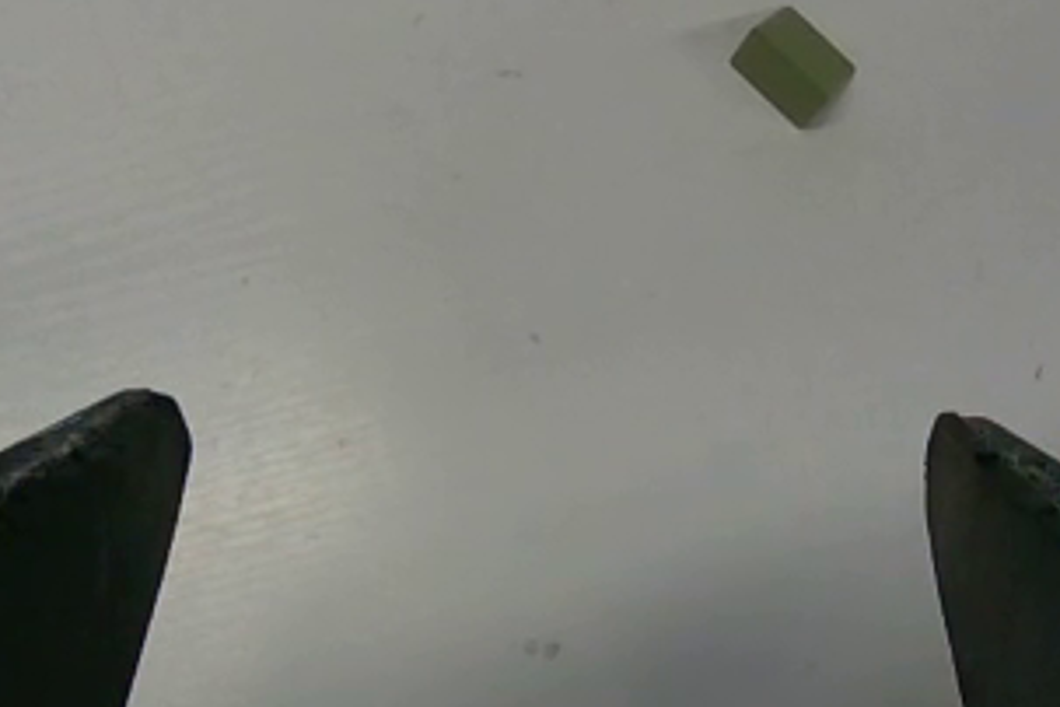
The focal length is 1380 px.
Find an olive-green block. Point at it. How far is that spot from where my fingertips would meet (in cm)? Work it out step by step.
Where the fingertips would meet: at (545, 436), depth ≈ 14.9 cm
Olive-green block: at (785, 57), depth ≈ 39.8 cm
Forward = object depth - fingertip depth = 39.8 - 14.9 = 24.9 cm
Right of the fingertips ≈ 5.9 cm
Down from the fingertips ≈ -8.2 cm
Distance = sqrt(forward^2 + right^2 + down^2) = sqrt(24.9^2 + 5.9^2 + (-8.2)^2) = 26.9 cm
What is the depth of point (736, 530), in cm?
37.7
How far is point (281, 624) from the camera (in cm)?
35.3
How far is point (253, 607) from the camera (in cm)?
35.2
